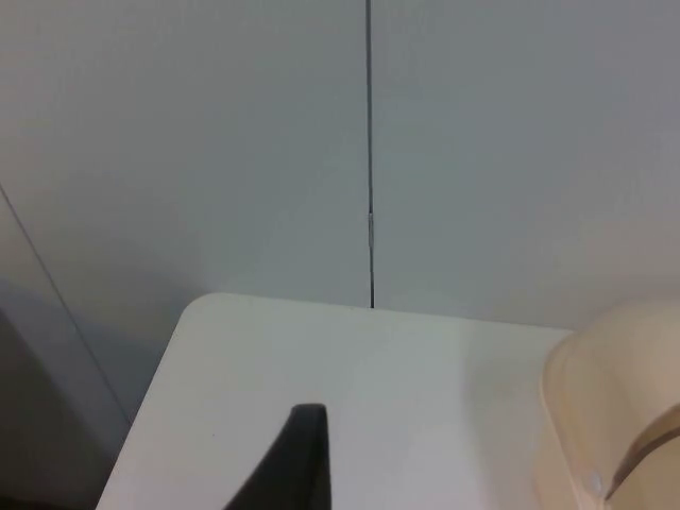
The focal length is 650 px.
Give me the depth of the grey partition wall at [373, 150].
57.5 centimeters
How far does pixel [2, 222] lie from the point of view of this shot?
73.2 centimeters
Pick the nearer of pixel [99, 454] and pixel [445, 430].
Pixel [445, 430]
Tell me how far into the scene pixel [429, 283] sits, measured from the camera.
69.8 centimeters
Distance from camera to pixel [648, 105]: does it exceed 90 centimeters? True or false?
False
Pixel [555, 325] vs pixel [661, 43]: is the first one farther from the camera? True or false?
True
